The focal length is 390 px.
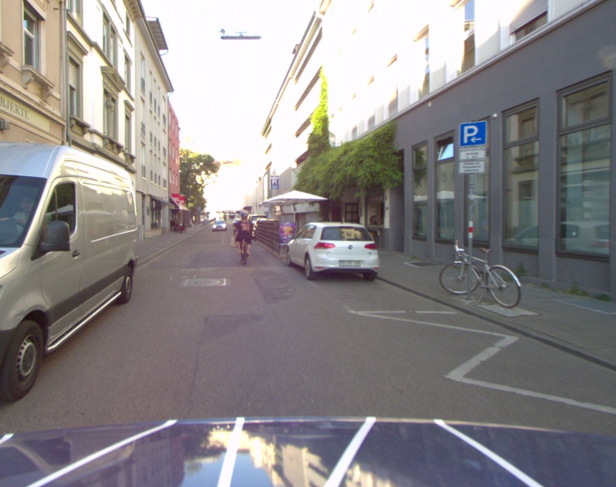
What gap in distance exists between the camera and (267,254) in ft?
56.9

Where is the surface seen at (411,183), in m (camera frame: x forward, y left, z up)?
(13.95, -3.43, 2.07)

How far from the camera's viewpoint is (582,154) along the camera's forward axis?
8.51 m

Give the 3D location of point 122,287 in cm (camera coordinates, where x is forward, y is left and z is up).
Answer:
(660, 336, -80)

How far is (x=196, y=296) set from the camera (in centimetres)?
838

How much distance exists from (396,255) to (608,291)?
7925mm

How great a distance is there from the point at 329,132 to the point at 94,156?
13.9 metres

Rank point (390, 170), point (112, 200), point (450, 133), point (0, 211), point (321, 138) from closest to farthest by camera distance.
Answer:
point (0, 211), point (112, 200), point (450, 133), point (390, 170), point (321, 138)

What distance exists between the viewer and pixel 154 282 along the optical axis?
32.6 ft

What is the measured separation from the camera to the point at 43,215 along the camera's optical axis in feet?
11.8

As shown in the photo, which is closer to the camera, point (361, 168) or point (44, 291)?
point (44, 291)

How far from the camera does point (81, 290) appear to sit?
4552mm

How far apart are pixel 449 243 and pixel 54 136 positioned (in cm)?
1253

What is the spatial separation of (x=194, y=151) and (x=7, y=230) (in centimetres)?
6040

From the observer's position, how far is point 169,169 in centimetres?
3510

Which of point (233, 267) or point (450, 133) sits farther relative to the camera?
point (233, 267)

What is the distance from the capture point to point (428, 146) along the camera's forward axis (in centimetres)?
1281

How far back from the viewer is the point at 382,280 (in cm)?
1069

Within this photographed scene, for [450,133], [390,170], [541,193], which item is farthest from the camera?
[390,170]

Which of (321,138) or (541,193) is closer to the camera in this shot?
(541,193)

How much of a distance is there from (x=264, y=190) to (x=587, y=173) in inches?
2140

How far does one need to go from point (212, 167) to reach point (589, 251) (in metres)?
54.8

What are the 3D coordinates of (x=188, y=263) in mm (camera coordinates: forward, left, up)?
(14231, 4578, -760)
